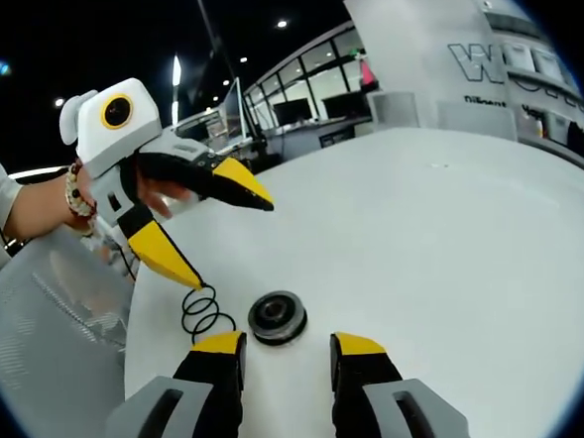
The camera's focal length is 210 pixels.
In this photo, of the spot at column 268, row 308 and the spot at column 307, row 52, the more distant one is the spot at column 307, row 52.
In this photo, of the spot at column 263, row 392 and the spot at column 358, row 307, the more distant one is the spot at column 358, row 307.
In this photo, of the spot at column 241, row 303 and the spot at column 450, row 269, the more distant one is the spot at column 241, row 303.
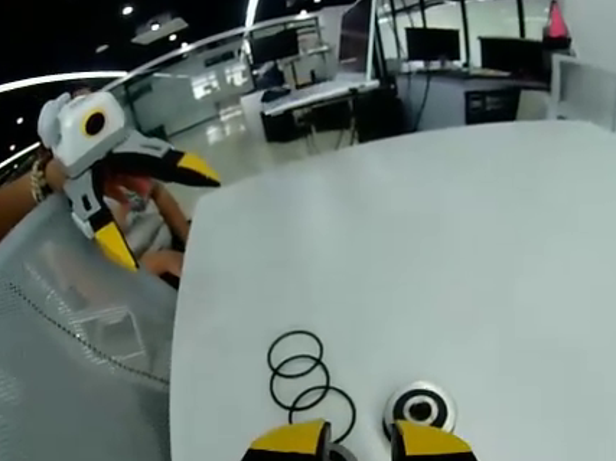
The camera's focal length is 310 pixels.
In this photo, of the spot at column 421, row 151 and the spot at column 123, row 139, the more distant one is the spot at column 421, row 151.
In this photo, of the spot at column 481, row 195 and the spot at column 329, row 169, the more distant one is the spot at column 329, row 169.
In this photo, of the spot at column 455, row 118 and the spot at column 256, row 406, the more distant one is the spot at column 455, row 118.
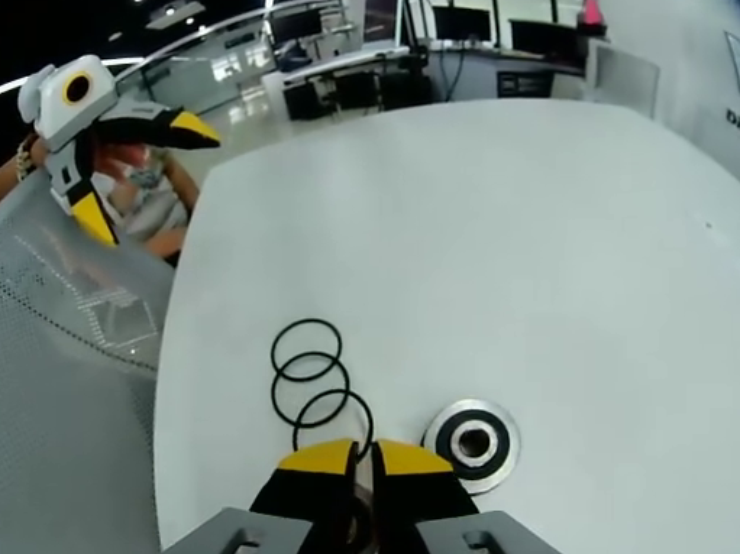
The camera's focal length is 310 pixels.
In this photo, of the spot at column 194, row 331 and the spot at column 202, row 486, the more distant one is the spot at column 194, row 331.
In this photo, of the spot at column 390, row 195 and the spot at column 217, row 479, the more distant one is the spot at column 390, row 195.
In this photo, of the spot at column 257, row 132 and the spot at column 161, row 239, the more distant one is the spot at column 257, row 132.
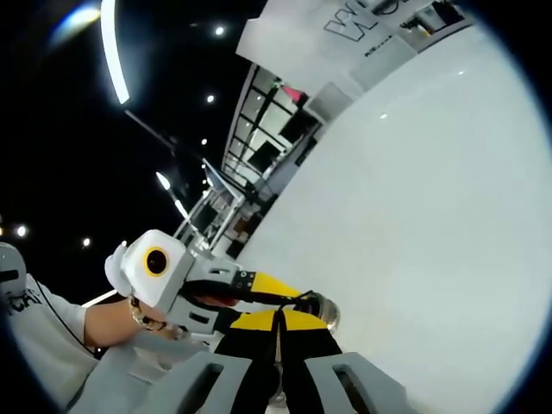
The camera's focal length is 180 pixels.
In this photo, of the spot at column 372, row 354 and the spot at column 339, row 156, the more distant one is the spot at column 339, row 156.
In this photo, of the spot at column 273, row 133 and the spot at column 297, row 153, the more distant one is the spot at column 273, row 133.
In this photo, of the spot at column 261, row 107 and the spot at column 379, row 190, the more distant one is the spot at column 261, row 107.
